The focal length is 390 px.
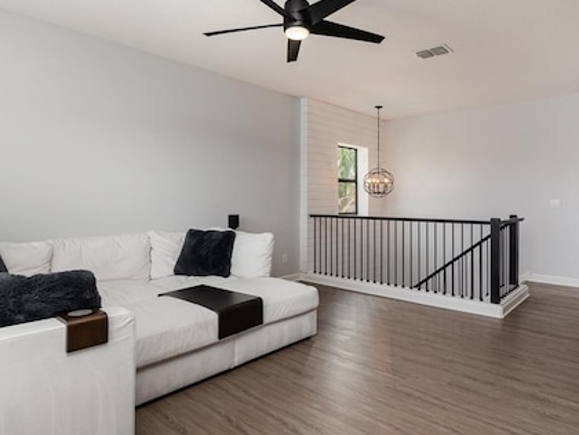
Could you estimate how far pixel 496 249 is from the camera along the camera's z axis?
3.99 metres

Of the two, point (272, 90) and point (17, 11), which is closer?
point (17, 11)

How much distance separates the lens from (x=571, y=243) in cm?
533

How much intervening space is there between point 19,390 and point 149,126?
3140 millimetres

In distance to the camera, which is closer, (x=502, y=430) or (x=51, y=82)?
(x=502, y=430)

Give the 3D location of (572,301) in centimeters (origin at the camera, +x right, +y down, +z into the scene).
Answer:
(351, 104, 455)

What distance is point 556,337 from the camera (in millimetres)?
3406

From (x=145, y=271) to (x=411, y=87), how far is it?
13.3 feet

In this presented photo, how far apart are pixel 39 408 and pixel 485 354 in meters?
3.00

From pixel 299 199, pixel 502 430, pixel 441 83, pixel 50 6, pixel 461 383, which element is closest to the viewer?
pixel 502 430

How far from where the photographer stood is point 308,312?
3.52 meters

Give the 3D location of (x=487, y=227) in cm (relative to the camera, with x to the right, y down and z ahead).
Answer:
(335, 16, 626)

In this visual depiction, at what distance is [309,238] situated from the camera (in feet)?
19.6

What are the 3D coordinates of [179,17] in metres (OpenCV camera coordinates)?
(-0.92, -1.71, 3.30)

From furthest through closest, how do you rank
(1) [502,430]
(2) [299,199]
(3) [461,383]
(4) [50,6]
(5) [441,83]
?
(2) [299,199] > (5) [441,83] > (4) [50,6] > (3) [461,383] > (1) [502,430]

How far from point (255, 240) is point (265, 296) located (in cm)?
83

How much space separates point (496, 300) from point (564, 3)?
2842mm

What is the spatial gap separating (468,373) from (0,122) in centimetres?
420

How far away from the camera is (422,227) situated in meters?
7.23

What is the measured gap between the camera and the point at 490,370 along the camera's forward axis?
280 centimetres

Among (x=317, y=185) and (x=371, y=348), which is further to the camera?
(x=317, y=185)

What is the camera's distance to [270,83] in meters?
5.16

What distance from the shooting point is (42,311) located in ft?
6.03
